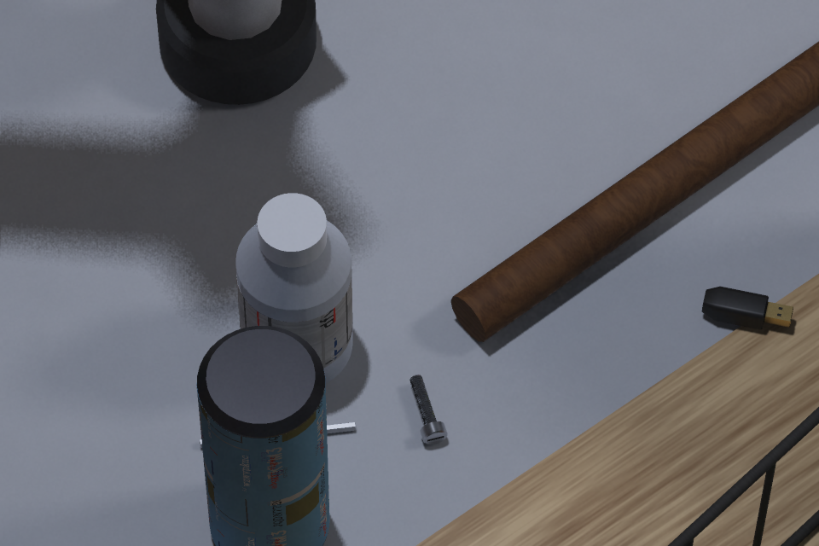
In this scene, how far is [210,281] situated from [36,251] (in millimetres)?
83

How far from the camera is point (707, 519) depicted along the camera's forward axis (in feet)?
4.874

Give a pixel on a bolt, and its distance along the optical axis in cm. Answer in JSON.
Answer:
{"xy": [431, 426], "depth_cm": 163.4}

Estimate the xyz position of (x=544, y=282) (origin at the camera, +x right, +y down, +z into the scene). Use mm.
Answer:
(61, 4, 1663)

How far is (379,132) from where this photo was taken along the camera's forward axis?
1729 mm

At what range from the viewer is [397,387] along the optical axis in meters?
1.657

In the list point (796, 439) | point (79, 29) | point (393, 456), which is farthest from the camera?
point (79, 29)

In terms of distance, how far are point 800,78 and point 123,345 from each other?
1.119ft

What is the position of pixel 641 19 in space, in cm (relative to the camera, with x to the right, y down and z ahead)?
(11.2, -12.2, 176.4)

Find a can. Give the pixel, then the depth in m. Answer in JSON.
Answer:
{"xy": [264, 439], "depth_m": 1.497}

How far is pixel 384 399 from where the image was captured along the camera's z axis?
1.654 m

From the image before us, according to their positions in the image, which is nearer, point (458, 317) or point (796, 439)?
point (796, 439)

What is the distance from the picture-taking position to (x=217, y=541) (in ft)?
5.257

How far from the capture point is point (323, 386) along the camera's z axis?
4.946 ft

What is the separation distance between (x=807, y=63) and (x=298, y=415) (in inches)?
14.09

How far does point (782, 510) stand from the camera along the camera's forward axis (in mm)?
1624

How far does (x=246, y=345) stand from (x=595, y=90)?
0.301 m

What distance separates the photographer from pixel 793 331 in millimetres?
1672

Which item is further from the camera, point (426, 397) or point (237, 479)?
point (426, 397)
